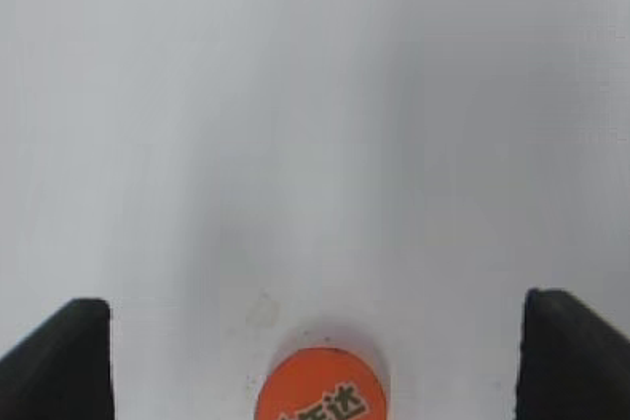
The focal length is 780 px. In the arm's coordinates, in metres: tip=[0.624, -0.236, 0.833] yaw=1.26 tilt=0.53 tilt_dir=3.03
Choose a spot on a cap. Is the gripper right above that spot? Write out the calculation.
Cap: pixel (319, 417)
Where the gripper would land: (340, 326)
Error right in the image ≈ -0.004 m
Error up in the image ≈ -0.017 m
Image right, in the arm's axes = (cos(yaw), sin(yaw)) = (cos(1.26), sin(1.26)) = (0.306, 0.952)
Image up, in the arm's axes = (-sin(yaw), cos(yaw)) = (-0.952, 0.306)
Move = error right × image right + error up × image up = -0.004 × (0.306, 0.952) + (-0.017) × (-0.952, 0.306) = (0.015, -0.009) m
New position = tip + move = (0.624, -0.236) + (0.015, -0.009) = (0.639, -0.245) m
Distance to move = √(0.015² + (-0.009)²) = 0.017 m
Lined up (within 0.02 m)? 0.017 < 0.02, so yes
